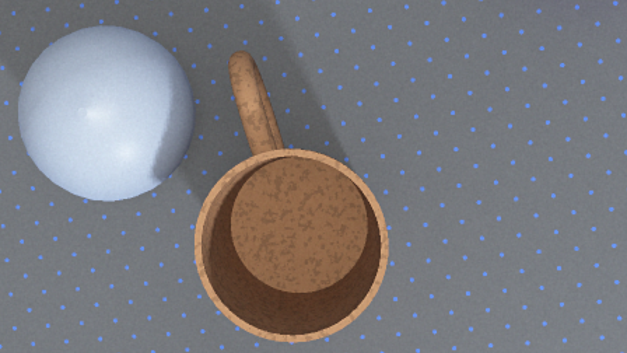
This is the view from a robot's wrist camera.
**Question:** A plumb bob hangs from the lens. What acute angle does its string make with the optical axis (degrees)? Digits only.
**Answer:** 4

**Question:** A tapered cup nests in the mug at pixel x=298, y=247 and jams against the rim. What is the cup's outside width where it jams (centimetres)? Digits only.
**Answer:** 6.6

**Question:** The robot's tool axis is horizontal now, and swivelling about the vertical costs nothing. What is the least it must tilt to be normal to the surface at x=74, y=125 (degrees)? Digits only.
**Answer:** 81

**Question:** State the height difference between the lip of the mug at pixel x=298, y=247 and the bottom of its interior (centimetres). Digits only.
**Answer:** 6.8

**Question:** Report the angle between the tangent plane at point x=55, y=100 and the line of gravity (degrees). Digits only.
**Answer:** 69

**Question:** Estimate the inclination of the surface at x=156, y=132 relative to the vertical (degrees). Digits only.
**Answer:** 41

